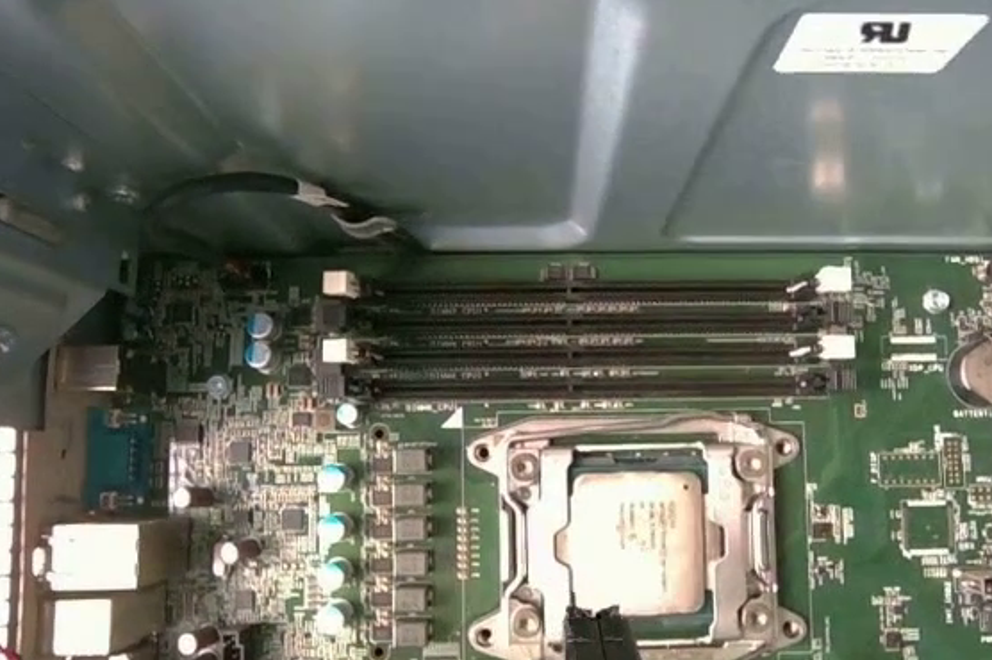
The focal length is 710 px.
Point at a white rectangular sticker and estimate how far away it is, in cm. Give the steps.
Position in the image: (884, 43)
Edge pixels: (785, 43), (966, 43)
Size in the image = 966 − 785 = 181 px
Real size ≈ 3.1 cm
Distance = focal length × real size / size in the image = 710 × 3.1 / 181 = 12.2 cm
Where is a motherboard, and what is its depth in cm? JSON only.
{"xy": [801, 459], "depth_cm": 22.6}
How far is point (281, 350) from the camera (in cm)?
22.5
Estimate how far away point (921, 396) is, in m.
0.23
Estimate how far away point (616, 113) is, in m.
0.14
